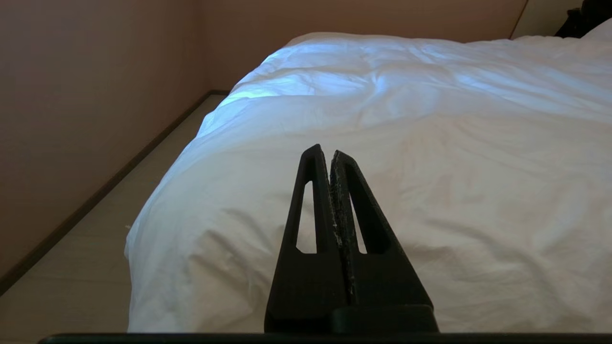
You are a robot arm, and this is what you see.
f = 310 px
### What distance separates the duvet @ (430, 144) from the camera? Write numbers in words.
Four hundred ninety-nine millimetres.

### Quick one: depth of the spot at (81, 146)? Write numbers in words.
One thousand two hundred twenty-seven millimetres.

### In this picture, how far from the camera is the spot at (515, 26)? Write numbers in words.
Two thousand three hundred ninety-five millimetres.

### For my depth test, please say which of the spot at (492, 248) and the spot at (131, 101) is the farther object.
The spot at (131, 101).

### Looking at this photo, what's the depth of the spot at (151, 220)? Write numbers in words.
Four hundred ninety millimetres.

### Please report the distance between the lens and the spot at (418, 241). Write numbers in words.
Three hundred ninety-seven millimetres.

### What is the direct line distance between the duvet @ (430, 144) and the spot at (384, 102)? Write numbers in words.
One hundred ninety-six millimetres.

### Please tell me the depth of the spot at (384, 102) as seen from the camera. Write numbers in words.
Six hundred sixty-one millimetres.

